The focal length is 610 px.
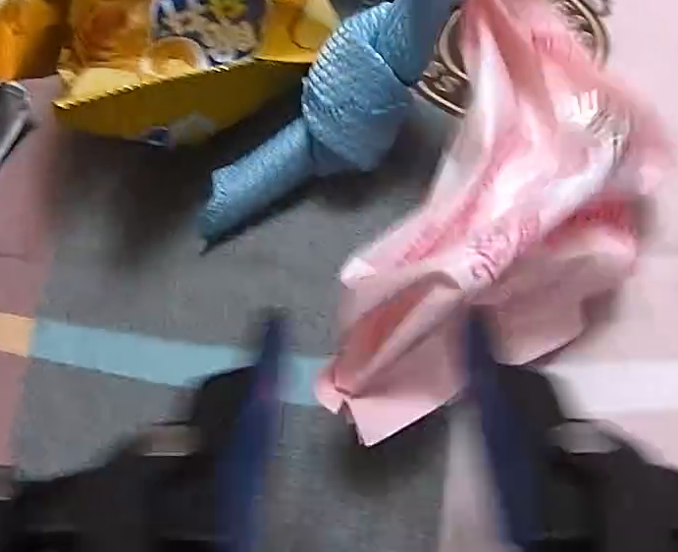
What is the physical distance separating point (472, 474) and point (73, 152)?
0.20m

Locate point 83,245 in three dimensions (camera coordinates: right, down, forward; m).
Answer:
(-0.099, -0.009, 0.220)

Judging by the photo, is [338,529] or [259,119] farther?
[259,119]

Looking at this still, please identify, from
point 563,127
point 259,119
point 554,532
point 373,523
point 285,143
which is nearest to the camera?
point 554,532

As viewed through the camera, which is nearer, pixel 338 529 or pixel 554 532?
pixel 554 532

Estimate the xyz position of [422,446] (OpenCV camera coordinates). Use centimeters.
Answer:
(2.3, 5.0, 17.1)

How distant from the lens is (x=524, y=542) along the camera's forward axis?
2.75 inches

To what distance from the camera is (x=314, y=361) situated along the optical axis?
186mm

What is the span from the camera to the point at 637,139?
14.3cm

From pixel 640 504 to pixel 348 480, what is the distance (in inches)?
4.51

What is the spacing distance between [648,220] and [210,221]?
5.72 inches

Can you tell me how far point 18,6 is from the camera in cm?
16.7

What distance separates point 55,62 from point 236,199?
0.08m

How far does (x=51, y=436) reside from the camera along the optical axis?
19.4cm

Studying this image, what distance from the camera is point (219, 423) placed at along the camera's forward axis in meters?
0.09

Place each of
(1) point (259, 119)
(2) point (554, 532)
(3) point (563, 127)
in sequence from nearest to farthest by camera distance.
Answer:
(2) point (554, 532), (3) point (563, 127), (1) point (259, 119)

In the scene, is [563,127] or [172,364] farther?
[172,364]

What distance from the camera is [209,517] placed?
7.3 cm

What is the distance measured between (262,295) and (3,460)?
12.0 cm

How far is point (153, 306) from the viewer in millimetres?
205

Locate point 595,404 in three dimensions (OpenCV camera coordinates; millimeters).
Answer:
(73, 40, 164)

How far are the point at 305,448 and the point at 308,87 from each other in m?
0.11

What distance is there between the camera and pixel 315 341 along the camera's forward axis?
0.19m
